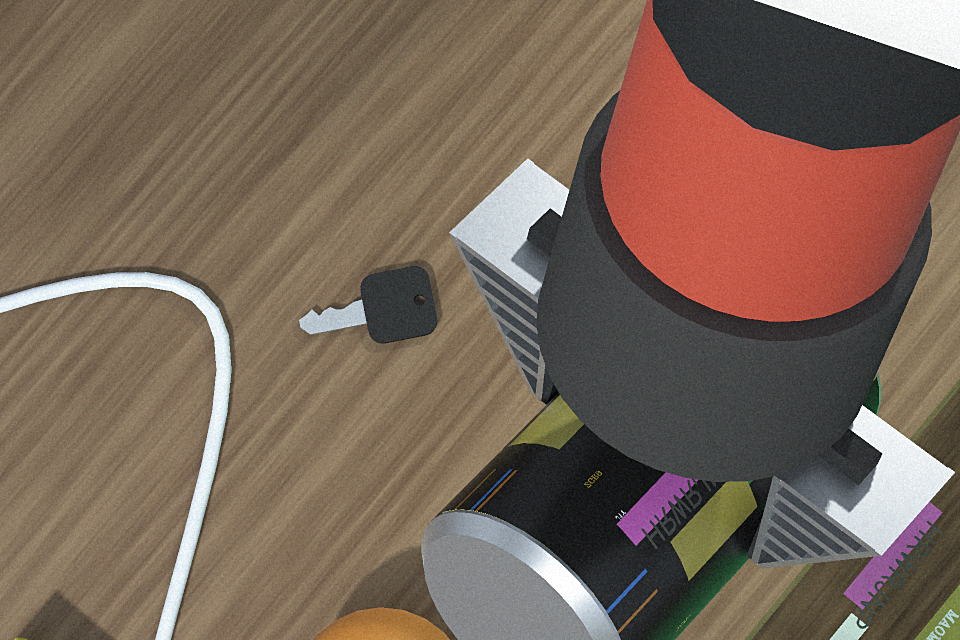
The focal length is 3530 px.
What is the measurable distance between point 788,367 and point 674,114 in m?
0.077

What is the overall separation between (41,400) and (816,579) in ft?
2.927

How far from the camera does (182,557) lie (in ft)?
4.010

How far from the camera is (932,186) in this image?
78.5cm

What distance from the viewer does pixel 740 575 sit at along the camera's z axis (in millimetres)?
1226

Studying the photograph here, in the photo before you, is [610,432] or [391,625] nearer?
[610,432]

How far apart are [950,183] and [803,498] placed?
1.319 feet

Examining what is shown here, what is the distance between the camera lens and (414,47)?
49.09 inches

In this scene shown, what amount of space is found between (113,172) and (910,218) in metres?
0.509

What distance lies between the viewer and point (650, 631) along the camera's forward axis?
88.5cm

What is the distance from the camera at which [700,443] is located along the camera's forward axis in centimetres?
83.4

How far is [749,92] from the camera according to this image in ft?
2.415

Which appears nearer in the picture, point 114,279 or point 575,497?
point 575,497

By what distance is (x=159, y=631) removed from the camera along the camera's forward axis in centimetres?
122.0

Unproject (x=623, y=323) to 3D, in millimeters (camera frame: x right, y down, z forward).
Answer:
(33, 1, 813)

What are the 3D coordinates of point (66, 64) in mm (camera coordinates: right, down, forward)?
(-146, -90, 1247)

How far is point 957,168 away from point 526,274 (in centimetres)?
39.3

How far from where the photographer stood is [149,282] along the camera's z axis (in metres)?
1.233

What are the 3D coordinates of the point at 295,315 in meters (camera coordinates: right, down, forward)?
(-0.065, -0.002, 1.237)

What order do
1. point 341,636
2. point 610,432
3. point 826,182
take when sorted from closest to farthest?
point 826,182 < point 610,432 < point 341,636

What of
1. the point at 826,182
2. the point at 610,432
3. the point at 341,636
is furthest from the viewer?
the point at 341,636

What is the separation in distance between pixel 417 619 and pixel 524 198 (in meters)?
0.322
